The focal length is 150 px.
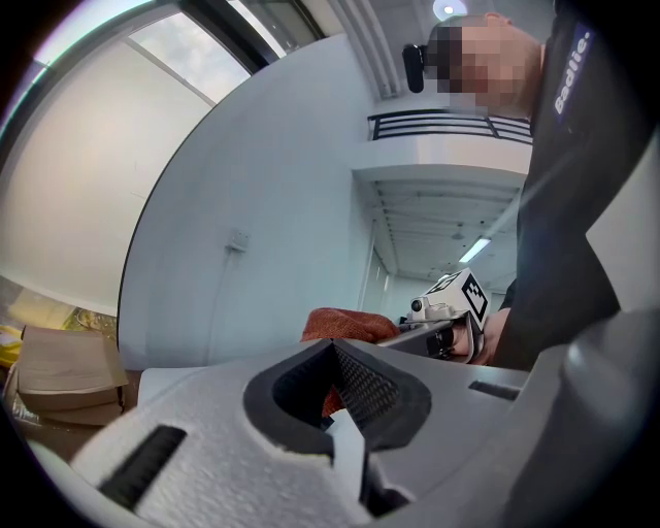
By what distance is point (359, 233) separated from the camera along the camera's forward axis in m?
1.984

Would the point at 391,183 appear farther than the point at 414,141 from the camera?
Yes

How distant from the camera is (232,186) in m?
0.541

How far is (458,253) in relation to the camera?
120.28 inches

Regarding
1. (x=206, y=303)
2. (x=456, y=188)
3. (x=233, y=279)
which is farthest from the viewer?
(x=456, y=188)

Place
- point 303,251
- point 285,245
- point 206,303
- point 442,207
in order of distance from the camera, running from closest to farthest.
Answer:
point 206,303
point 285,245
point 303,251
point 442,207

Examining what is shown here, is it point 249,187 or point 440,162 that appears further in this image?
point 440,162

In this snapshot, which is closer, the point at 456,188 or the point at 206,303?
the point at 206,303

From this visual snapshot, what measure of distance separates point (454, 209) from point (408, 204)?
700mm

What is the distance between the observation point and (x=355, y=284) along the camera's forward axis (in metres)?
2.014

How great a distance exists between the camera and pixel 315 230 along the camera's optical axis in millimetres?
1108

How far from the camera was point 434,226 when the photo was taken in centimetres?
247.5

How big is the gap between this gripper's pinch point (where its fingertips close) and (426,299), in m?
0.172

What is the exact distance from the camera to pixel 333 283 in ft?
4.754

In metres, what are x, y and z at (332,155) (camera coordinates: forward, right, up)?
(1.197, 0.012, 0.944)

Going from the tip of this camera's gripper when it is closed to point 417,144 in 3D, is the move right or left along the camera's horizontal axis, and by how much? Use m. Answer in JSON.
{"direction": "right", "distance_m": 0.835}

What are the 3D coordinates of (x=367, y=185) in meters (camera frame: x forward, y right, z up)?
(1.824, 0.462, 0.993)

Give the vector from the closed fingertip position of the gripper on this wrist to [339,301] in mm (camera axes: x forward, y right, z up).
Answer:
(1519, 84, -357)

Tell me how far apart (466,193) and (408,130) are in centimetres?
108.0

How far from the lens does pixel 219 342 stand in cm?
53.8

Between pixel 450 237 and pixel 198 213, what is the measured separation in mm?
3583

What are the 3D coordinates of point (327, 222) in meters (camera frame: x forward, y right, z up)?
(1.248, -0.031, 0.337)

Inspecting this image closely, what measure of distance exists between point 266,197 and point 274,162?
20.4 cm

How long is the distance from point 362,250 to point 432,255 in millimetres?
2652

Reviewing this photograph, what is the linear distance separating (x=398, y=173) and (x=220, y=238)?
1.583m

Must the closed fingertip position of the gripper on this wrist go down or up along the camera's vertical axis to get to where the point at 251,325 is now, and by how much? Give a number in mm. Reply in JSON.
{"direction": "down", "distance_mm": 254}

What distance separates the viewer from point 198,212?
441 mm
